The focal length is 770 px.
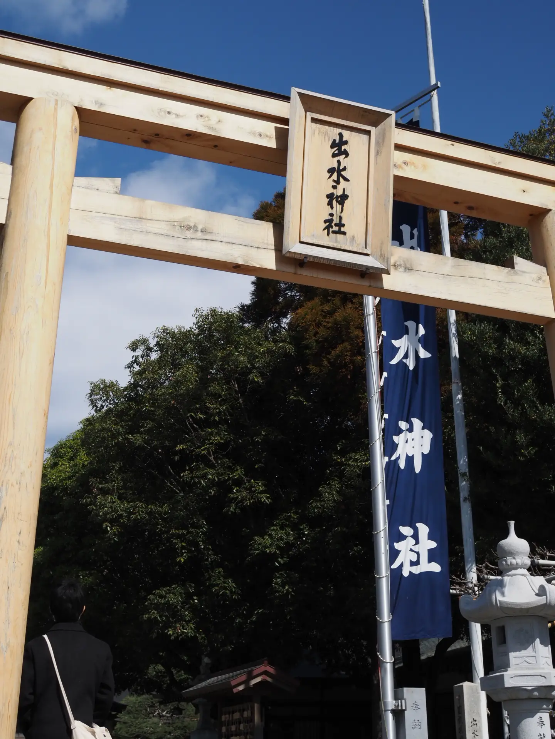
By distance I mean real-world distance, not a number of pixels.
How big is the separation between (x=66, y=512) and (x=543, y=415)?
11653mm

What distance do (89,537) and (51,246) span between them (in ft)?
44.5

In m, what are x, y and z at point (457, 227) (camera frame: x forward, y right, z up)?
(15.31, 3.56, 2.81)

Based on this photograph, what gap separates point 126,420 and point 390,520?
8.50m

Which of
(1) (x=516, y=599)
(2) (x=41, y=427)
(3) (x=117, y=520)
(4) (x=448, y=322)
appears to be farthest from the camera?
(3) (x=117, y=520)

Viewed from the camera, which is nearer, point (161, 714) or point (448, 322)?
point (448, 322)

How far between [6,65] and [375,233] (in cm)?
238

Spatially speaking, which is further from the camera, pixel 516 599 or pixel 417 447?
pixel 417 447

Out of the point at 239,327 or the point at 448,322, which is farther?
the point at 239,327

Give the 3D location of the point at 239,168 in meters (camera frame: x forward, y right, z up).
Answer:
(5.06, -0.25, 1.32)

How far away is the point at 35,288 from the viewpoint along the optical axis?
403 centimetres

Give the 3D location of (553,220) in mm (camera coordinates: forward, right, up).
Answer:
(5422, 1934, 1047)

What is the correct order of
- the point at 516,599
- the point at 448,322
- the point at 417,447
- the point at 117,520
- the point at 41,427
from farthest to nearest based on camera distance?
the point at 117,520 > the point at 448,322 > the point at 417,447 > the point at 516,599 > the point at 41,427

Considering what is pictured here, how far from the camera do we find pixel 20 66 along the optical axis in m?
4.43

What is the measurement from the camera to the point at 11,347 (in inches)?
154

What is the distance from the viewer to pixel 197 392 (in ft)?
50.2

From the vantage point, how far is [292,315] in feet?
53.1

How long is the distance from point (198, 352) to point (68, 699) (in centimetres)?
1328

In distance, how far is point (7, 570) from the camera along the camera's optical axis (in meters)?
3.58

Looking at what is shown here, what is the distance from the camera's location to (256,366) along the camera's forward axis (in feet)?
50.5

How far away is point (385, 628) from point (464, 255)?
24.8 feet

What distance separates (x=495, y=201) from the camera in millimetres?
5363

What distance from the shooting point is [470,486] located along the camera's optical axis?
11156 millimetres
